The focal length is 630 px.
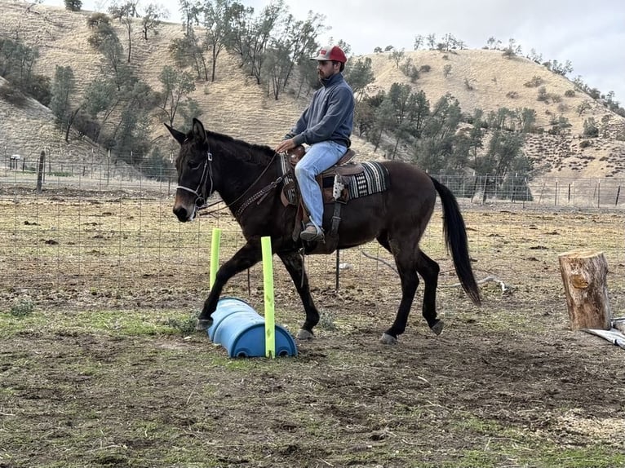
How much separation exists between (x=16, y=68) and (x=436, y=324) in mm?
73695

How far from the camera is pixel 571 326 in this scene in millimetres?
7715

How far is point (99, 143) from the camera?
58875mm

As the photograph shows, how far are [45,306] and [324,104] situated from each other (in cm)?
438

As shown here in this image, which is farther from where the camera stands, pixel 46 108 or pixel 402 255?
pixel 46 108

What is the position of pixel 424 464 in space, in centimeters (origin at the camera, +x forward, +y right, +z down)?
(363, 65, 133)

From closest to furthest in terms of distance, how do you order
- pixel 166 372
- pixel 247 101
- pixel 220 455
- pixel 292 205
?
1. pixel 220 455
2. pixel 166 372
3. pixel 292 205
4. pixel 247 101

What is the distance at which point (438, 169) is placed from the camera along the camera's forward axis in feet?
180

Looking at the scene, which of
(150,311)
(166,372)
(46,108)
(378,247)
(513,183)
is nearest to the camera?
(166,372)

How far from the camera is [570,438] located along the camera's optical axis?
4.15 meters

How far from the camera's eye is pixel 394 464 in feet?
11.9

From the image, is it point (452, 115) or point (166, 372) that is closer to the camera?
point (166, 372)

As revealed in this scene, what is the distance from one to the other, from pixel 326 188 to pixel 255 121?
207ft

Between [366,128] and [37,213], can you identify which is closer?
[37,213]

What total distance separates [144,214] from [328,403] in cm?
1707

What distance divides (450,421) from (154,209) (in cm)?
1944

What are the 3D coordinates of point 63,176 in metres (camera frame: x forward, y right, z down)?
(34.38, -13.62, -3.14)

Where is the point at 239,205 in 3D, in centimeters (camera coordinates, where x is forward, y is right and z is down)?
(637, -74, -29)

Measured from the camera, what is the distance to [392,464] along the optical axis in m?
3.63

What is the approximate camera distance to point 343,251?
48.9ft

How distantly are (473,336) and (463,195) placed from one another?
90.9 feet

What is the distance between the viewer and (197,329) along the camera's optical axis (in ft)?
20.6

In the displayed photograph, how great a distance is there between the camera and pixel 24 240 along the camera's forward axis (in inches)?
534
